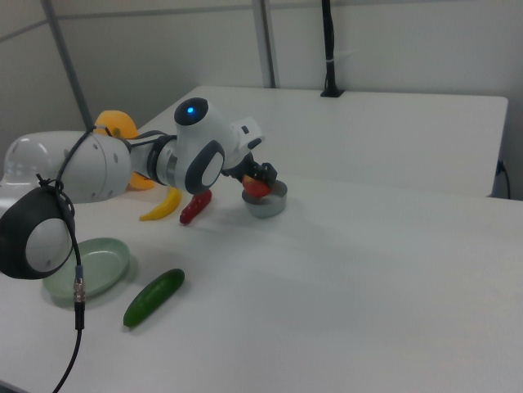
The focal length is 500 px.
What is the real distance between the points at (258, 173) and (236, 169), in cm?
9.0
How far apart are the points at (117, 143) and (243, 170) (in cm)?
38.6
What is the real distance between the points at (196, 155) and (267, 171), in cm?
23.3
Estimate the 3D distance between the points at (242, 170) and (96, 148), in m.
0.42
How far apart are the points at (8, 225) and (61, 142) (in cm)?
15.2
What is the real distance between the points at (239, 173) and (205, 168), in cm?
17.8
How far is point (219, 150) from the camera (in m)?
0.96
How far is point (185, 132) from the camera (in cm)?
92.7
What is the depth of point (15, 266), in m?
0.59
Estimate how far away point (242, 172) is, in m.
1.11
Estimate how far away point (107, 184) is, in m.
0.74
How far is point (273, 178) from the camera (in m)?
1.16
